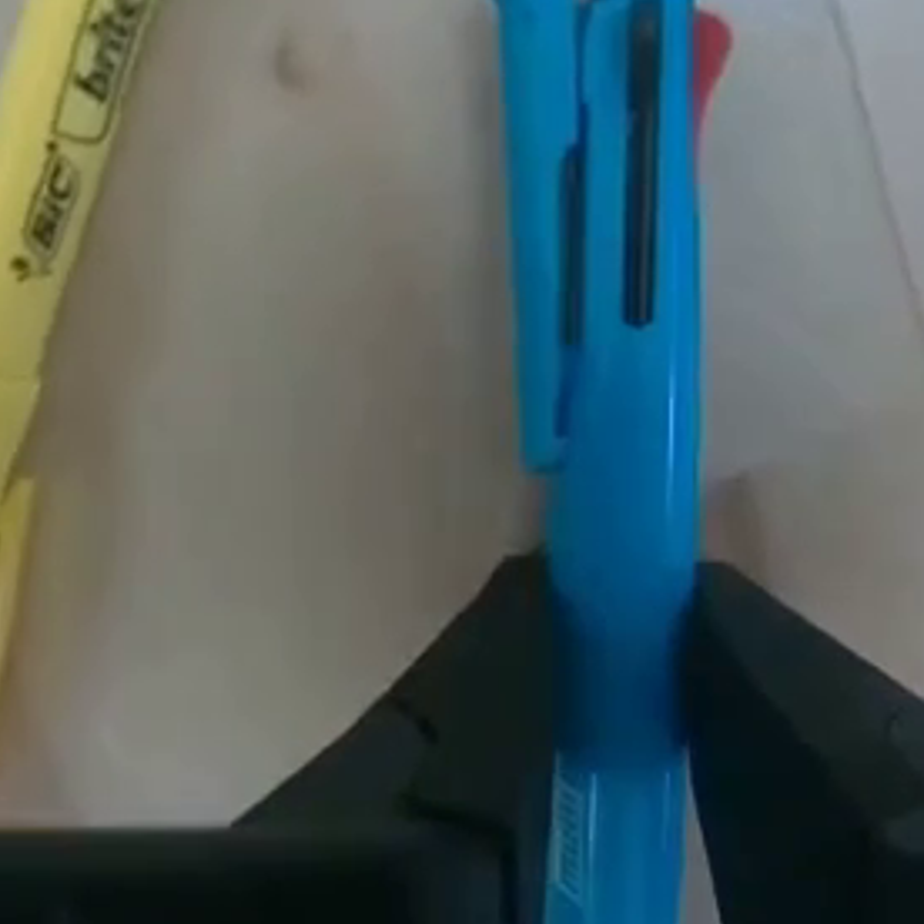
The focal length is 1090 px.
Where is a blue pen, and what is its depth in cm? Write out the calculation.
Pixel: (590, 58)
Endpoints: (525, 451), (699, 447)
Size in pixels = √((699 − 525)² + (451 − 447)²) = 174 px
Actual size ≈ 1.5 cm
Depth = focal length × actual size ÷ size in pixels = 1090 × 1.5 ÷ 174 = 9.4 cm
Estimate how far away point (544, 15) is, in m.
0.091
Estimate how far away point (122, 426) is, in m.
0.102
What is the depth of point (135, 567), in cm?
10.5
